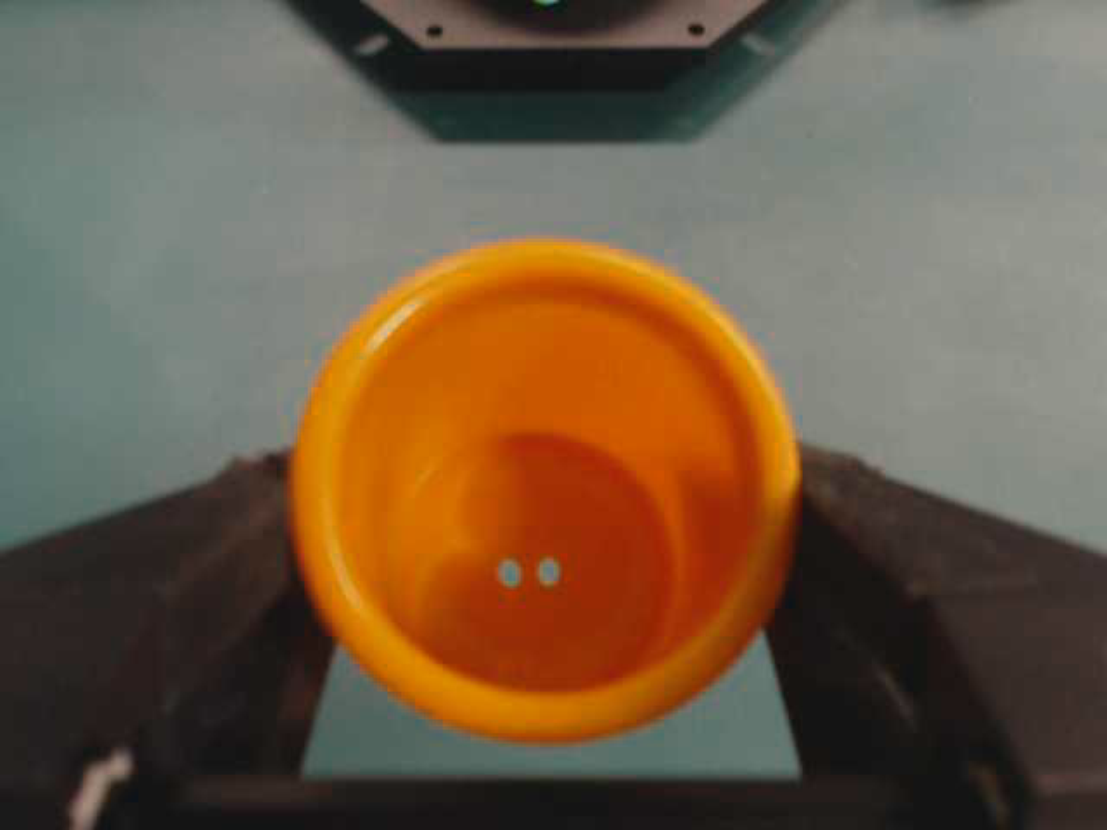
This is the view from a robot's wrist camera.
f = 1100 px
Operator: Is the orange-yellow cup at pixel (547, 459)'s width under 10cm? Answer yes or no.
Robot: Yes
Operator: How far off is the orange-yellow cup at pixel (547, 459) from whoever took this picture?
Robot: Estimated at 15.6cm.
